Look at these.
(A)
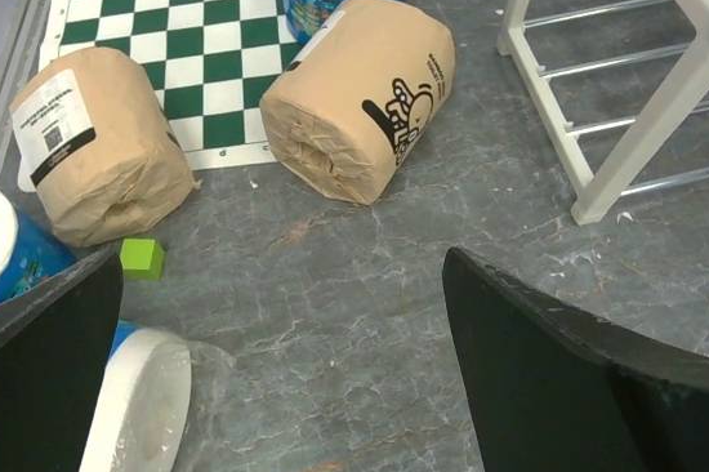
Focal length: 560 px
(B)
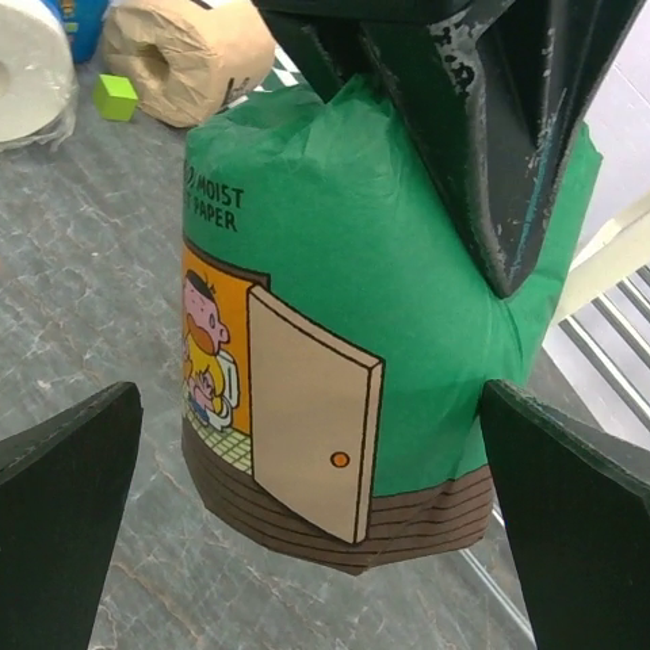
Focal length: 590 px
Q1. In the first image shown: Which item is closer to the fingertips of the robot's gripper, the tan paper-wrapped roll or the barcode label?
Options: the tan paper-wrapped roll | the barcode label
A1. the tan paper-wrapped roll

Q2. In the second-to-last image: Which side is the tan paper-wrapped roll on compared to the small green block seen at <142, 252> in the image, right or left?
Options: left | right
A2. right

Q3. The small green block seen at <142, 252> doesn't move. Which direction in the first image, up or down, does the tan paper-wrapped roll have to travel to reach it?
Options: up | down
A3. down

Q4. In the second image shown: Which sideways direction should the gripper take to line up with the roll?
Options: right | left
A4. left

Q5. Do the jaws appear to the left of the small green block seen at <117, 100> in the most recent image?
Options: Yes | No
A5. No

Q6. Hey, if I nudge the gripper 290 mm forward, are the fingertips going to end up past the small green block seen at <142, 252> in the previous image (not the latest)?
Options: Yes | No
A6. Yes

